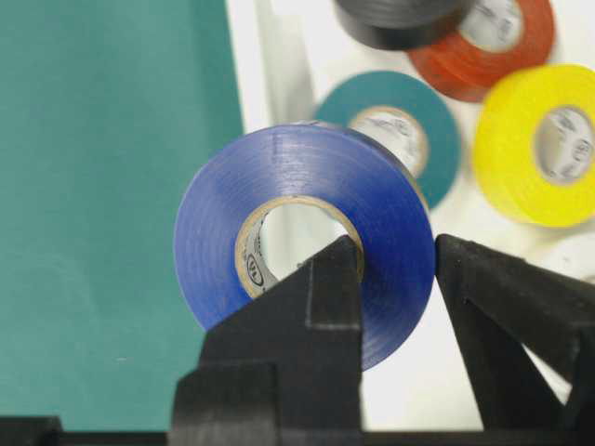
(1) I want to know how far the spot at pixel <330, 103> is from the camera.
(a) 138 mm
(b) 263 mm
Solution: b
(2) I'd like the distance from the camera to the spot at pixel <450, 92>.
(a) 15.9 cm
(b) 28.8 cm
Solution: b
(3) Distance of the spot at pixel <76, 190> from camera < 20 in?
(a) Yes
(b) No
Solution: a
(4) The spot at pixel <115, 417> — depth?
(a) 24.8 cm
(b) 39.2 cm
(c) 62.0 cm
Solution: a
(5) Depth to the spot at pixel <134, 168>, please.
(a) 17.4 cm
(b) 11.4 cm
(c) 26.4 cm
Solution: c
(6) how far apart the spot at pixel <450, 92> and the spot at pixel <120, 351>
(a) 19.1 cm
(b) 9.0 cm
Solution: a
